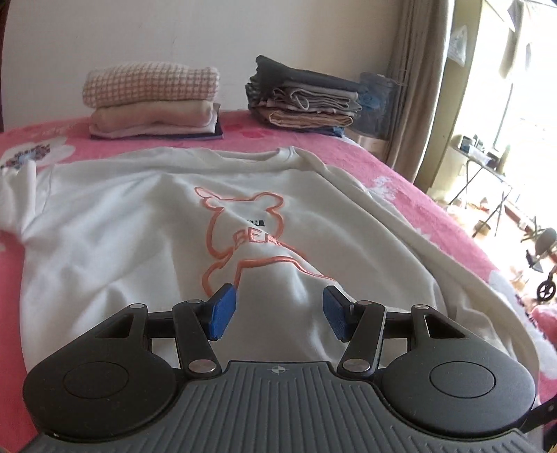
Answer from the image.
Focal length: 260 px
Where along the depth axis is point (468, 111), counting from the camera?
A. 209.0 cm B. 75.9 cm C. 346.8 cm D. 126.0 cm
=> D.
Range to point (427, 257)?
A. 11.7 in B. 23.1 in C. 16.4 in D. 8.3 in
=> D.
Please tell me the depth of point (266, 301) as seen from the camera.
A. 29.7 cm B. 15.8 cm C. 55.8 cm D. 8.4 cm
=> B.
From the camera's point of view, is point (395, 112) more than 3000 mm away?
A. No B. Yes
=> A.
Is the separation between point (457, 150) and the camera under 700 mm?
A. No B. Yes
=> A.
